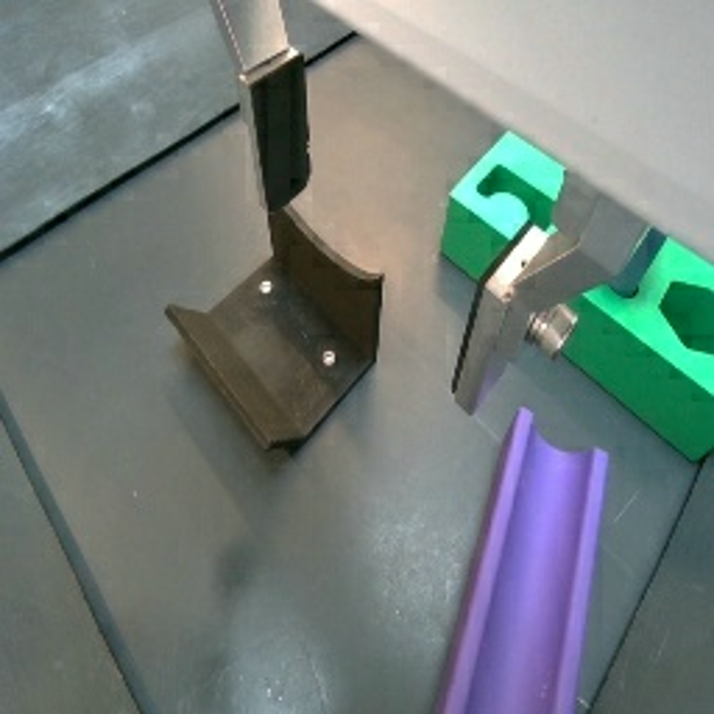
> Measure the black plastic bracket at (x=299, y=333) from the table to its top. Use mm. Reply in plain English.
The black plastic bracket at (x=299, y=333) stands 60 millimetres high.
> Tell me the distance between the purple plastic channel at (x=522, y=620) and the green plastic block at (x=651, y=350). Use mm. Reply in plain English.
Taking depth into account, the purple plastic channel at (x=522, y=620) and the green plastic block at (x=651, y=350) are 164 millimetres apart.
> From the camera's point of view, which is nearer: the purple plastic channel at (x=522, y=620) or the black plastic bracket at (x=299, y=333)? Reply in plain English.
Between the purple plastic channel at (x=522, y=620) and the black plastic bracket at (x=299, y=333), the lens is nearest to the purple plastic channel.
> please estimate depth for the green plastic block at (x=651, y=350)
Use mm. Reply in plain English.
The depth of the green plastic block at (x=651, y=350) is 293 millimetres.
